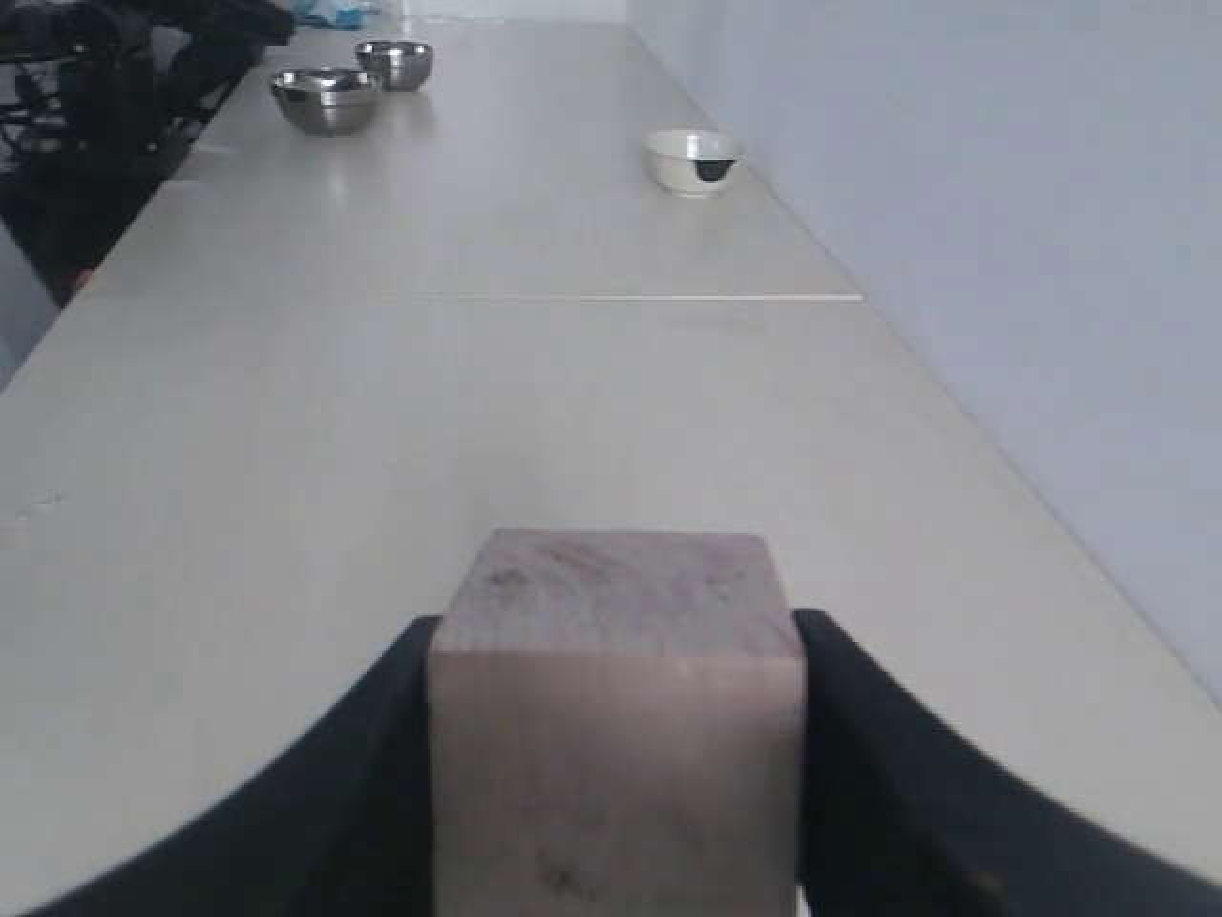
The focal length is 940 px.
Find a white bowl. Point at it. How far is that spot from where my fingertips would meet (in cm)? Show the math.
Where the fingertips would meet: at (620, 687), depth ≈ 12.0 cm
White bowl: at (690, 161), depth ≈ 111.4 cm
Forward = object depth − fingertip depth = 111.4 − 12.0 = 99.4 cm
Right of the fingertips ≈ 9.6 cm
Down from the fingertips ≈ -34.2 cm
Distance = √(forward² + right² + down²) = √(99.4² + 9.6² + (-34.2)²) = 105.6 cm
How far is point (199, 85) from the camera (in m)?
1.588
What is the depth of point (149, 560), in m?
0.538
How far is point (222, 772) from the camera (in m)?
0.423
